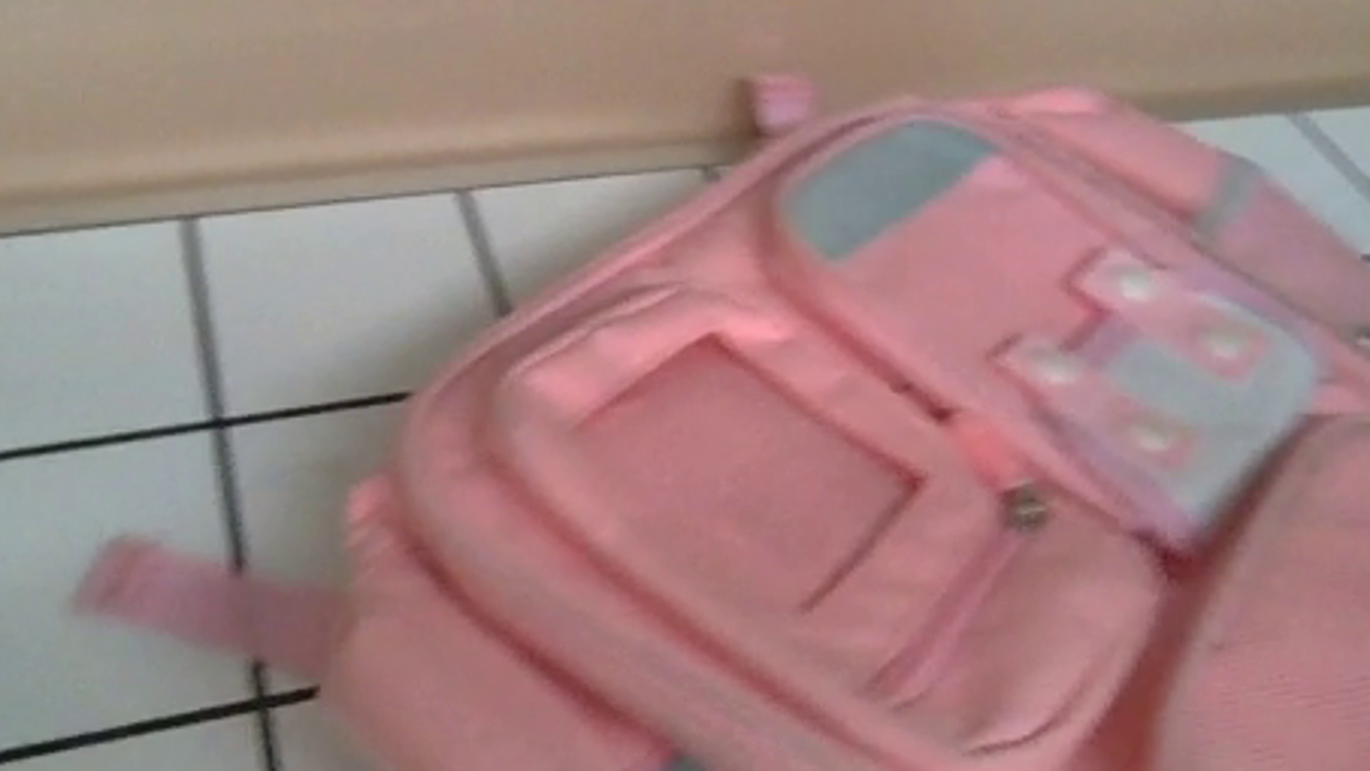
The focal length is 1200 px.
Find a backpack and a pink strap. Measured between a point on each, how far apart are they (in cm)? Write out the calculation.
Backpack: at (981, 530), depth ~ 31.6 cm
Pink strap: at (189, 597), depth ~ 33.5 cm
Gap in the image plane ~ 21.7 cm
Depth gap = 33.5 - 31.6 = 1.9 cm
Straight-line distance = sqrt(gap in the image plane**2 + depth gap**2) = sqrt(21.7**2 + 1.9**2) = 21.8 cm
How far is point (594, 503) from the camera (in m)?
0.287
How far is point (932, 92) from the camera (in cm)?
53.4
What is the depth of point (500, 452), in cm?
29.6
